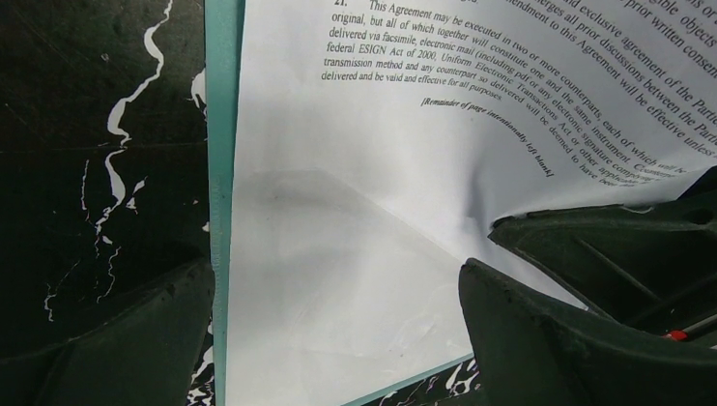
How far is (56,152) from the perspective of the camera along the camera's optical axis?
0.105m

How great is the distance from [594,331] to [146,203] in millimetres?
121

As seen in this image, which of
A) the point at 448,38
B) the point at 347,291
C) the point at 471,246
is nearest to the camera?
the point at 448,38

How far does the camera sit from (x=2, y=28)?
0.089 metres

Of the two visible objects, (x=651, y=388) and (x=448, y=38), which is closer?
(x=651, y=388)

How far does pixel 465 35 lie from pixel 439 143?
0.141 feet

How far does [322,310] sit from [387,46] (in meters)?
0.115

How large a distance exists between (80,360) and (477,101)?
16.3cm

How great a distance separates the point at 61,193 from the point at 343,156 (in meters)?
0.090

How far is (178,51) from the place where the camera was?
0.110 metres

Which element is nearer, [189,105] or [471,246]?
[189,105]

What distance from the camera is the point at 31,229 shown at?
0.110 m

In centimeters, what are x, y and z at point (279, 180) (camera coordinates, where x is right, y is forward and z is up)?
(-2.8, 14.6, 0.8)

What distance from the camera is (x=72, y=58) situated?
0.323 ft

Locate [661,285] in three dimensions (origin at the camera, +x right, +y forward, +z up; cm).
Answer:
(14.0, 19.6, -3.8)

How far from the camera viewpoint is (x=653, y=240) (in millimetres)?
191

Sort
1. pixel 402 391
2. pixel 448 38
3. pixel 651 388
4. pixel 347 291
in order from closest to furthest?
pixel 651 388, pixel 448 38, pixel 347 291, pixel 402 391

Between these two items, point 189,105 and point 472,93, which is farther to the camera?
point 472,93

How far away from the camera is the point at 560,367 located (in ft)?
0.268

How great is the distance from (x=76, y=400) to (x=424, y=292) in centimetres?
17.9

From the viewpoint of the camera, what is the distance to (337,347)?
0.210 meters

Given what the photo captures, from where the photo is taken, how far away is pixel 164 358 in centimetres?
10.5

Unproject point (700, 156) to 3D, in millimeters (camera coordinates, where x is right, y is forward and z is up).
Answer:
(132, 166, 18)
